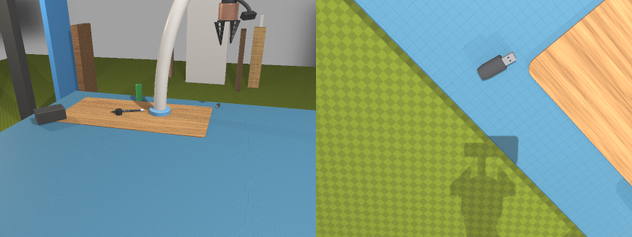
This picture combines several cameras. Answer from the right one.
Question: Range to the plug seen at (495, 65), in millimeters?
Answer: 378 mm

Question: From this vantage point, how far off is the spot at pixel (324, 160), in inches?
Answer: 52.0 in

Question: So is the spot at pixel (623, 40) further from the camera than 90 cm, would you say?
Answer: no

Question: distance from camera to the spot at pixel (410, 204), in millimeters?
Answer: 1372 mm

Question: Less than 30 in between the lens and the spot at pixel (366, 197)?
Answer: no

